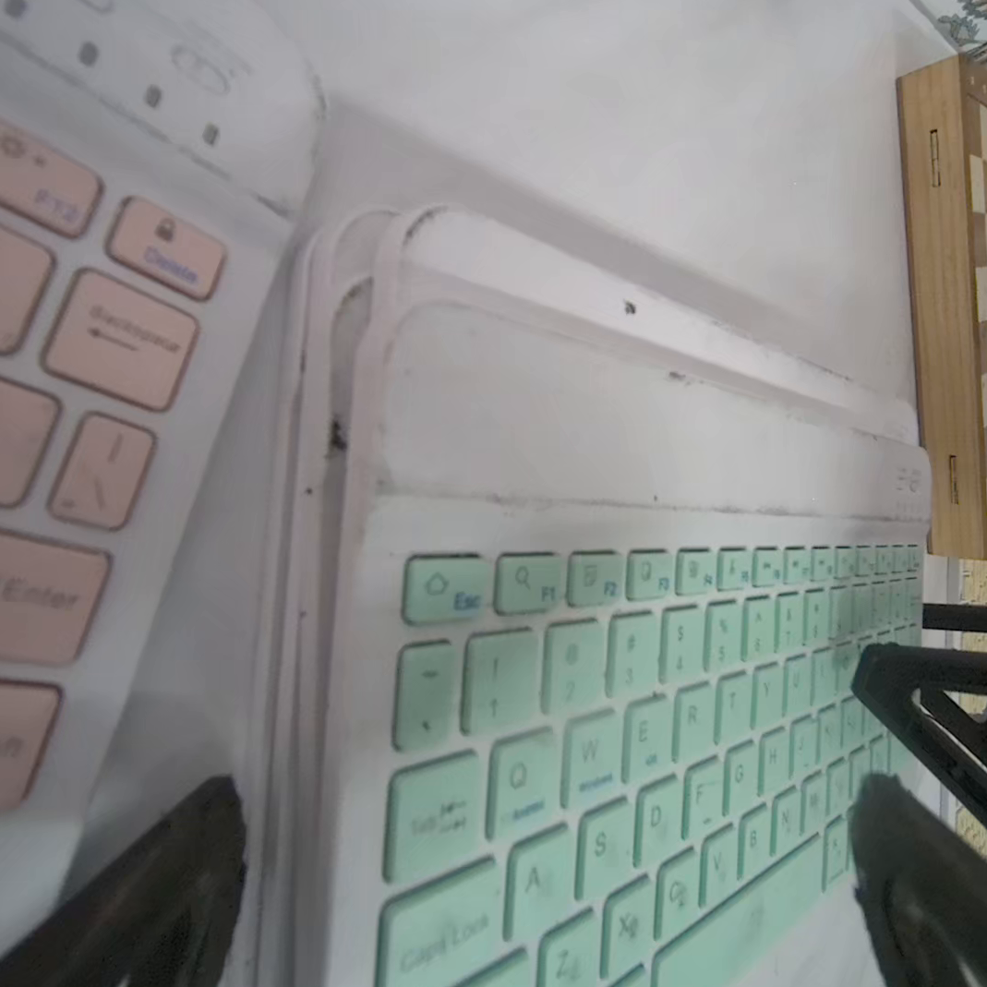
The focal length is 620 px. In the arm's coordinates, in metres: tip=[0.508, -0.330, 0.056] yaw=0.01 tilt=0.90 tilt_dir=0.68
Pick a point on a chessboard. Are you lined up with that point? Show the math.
Chessboard: at (956, 103)
Going straight down, the gripper lands at: (515, 793)
Gap right in the image ≈ 0.283 m
Gap up in the image ≈ 0.221 m
Image right, in the arm's axes = (cos(yaw), sin(yaw)) = (cos(0.01), sin(0.01)) = (1.000, 0.010)
Image up, in the arm's axes = (-sin(yaw), cos(yaw)) = (-0.010, 1.000)
Move = gap right × image right + gap up × image up = 0.283 × (1.000, 0.010) + 0.221 × (-0.010, 1.000) = (0.281, 0.224) m
Target = tip + move = (0.508, -0.330) + (0.281, 0.224) = (0.789, -0.106) m
Length of the move = √(0.281² + 0.224²) = 0.359 m
Lined up (within 0.02 m)? 0.359 ≥ 0.02, so no
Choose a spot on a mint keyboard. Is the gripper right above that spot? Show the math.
Mint keyboard: at (648, 685)
Going straight down, the gripper lands at: (515, 793)
Gap right in the image ≈ 0.035 m
Gap up in the image ≈ 0.009 m
Image right, in the arm's axes = (cos(yaw), sin(yaw)) = (cos(0.01), sin(0.01)) = (1.000, 0.010)
Image up, in the arm's axes = (-sin(yaw), cos(yaw)) = (-0.010, 1.000)
Move = gap right × image right + gap up × image up = 0.035 × (1.000, 0.010) + 0.009 × (-0.010, 1.000) = (0.035, 0.009) m
Target = tip + move = (0.508, -0.330) + (0.035, 0.009) = (0.543, -0.321) m
Length of the move = √(0.035² + 0.009²) = 0.036 m
Lined up (within 0.02 m)? 0.036 ≥ 0.02, so no
